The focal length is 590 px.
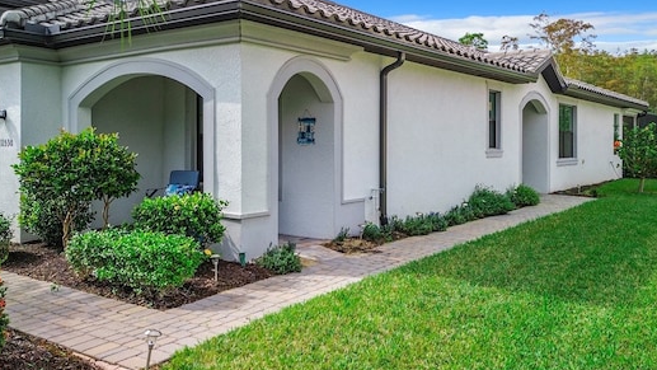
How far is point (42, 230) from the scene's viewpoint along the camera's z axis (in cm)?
894

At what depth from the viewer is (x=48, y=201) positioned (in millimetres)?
8558

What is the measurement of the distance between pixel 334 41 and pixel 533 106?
1025 cm

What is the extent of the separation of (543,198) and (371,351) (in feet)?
42.9

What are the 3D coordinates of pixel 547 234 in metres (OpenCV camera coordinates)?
(3.83, 0.87, 10.35)

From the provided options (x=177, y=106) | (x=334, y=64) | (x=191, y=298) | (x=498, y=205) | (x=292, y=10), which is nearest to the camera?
(x=191, y=298)

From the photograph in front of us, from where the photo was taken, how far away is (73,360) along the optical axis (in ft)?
15.2

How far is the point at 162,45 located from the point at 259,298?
13.8ft

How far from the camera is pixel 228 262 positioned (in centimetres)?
788

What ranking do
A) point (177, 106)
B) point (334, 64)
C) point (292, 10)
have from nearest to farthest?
point (292, 10) < point (334, 64) < point (177, 106)

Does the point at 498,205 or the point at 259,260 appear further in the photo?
the point at 498,205

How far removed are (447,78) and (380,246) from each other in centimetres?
473

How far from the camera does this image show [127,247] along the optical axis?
6.44 meters

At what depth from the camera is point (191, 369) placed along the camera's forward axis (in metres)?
4.37

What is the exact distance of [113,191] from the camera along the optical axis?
8.05 m

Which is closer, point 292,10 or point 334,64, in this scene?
point 292,10

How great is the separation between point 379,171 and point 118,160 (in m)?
4.56

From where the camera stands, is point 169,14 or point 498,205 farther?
point 498,205

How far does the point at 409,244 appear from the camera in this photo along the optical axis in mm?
9748

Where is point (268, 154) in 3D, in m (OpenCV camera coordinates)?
(-0.82, -0.42, 8.21)

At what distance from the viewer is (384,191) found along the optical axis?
10651mm

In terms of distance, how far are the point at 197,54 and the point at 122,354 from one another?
465 cm

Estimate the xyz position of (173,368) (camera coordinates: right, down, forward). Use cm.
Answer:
(-116, 136, 440)
